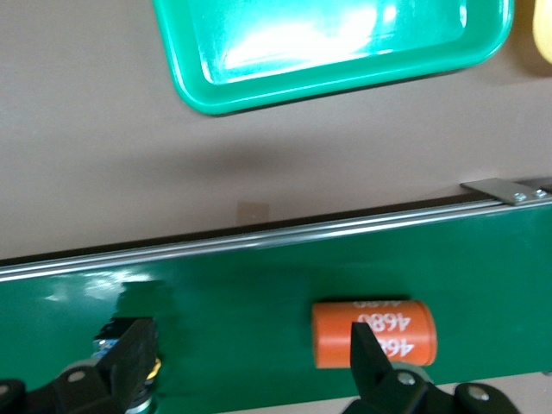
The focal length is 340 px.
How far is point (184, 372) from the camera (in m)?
0.271
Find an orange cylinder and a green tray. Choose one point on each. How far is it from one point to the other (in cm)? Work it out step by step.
Orange cylinder: pixel (401, 323), depth ≈ 22.9 cm
Green tray: pixel (240, 55), depth ≈ 26.6 cm
Difference in the image plane ≈ 23.2 cm
Depth difference = 26.6 − 22.9 = 3.7 cm
Straight-line distance = √(difference in the image plane² + depth difference²) = √(23.2² + 3.7²) = 23.5 cm
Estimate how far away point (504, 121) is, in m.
0.283
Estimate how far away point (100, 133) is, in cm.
28.4
